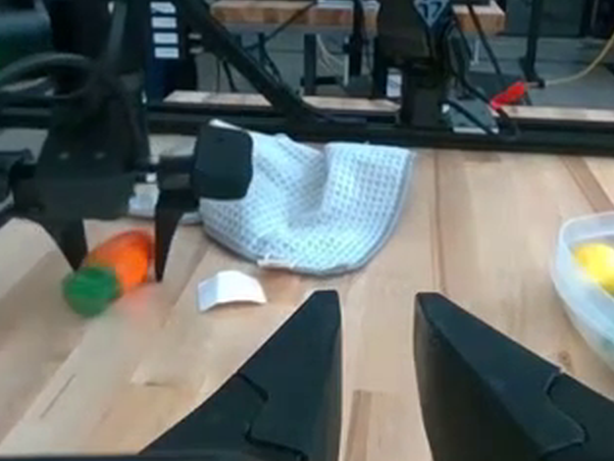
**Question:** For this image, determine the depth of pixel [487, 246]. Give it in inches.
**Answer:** Along the camera's viewing axis, pixel [487, 246] is 20.5 inches out.

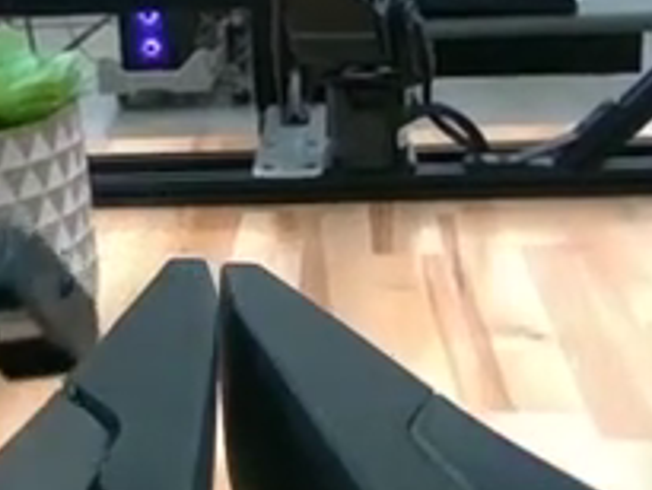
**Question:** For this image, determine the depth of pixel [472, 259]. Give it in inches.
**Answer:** Along the camera's viewing axis, pixel [472, 259] is 25.9 inches out.

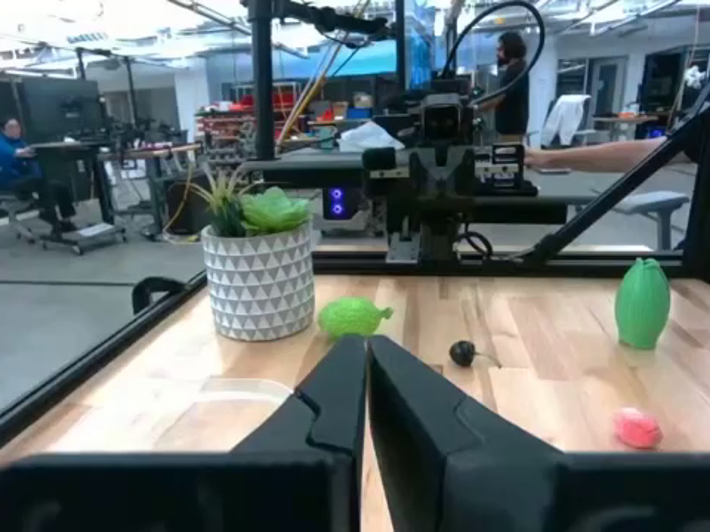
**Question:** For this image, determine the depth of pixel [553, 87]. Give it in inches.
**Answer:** Along the camera's viewing axis, pixel [553, 87] is 180.7 inches out.

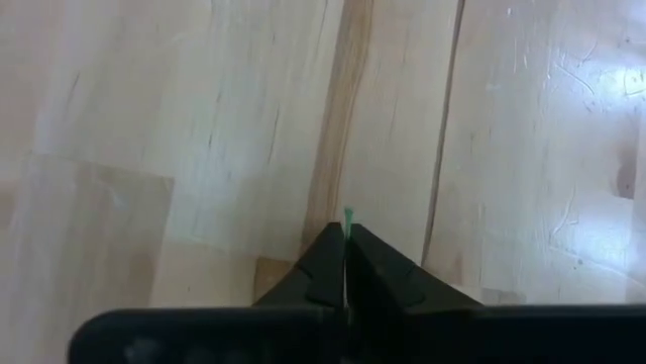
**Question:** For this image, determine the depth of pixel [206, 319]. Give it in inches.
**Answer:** Along the camera's viewing axis, pixel [206, 319] is 1.4 inches out.

